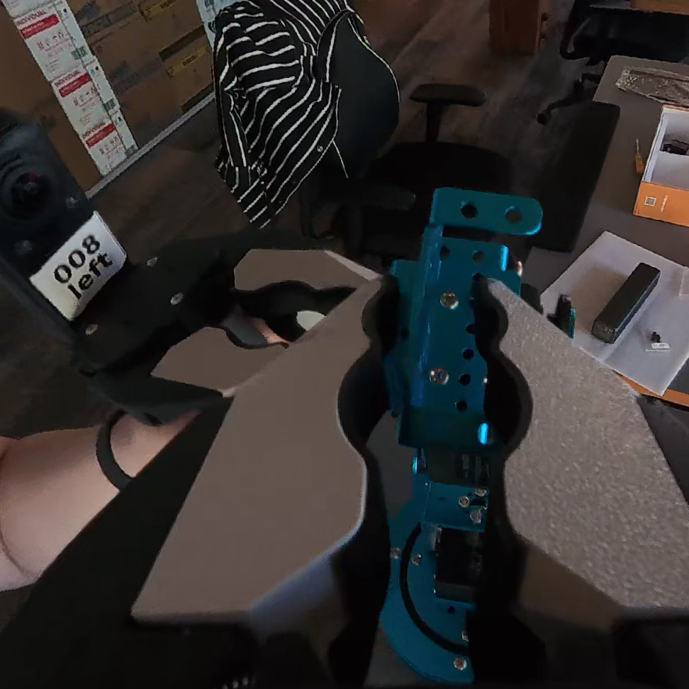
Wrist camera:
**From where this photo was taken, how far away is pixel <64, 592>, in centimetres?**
7

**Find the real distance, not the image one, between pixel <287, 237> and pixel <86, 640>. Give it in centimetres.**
20

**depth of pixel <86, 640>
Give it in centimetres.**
7

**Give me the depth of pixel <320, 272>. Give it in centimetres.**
23

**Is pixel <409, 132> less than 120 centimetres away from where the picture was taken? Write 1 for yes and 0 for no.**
0

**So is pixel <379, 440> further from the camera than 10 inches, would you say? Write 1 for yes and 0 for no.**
1

